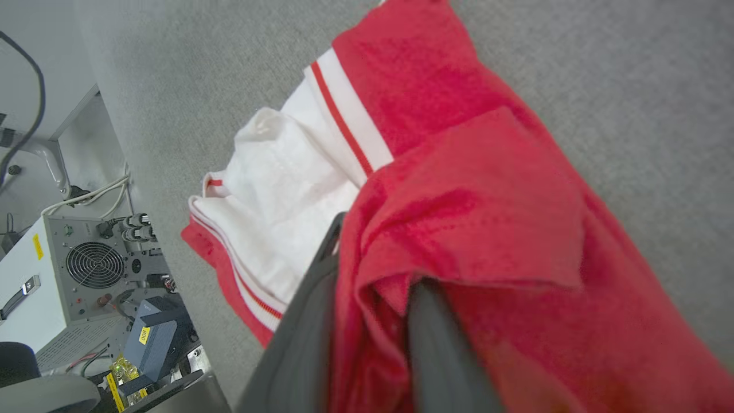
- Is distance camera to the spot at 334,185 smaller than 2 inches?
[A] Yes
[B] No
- B
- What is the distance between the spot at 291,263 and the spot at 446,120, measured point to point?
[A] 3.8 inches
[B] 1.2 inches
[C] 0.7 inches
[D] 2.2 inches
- A
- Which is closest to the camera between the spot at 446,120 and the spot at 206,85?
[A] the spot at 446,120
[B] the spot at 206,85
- A
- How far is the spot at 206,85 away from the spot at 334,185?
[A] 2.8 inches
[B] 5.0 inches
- B
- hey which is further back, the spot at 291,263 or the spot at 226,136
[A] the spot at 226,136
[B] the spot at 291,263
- A
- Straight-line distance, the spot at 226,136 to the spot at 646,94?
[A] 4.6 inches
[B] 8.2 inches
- B
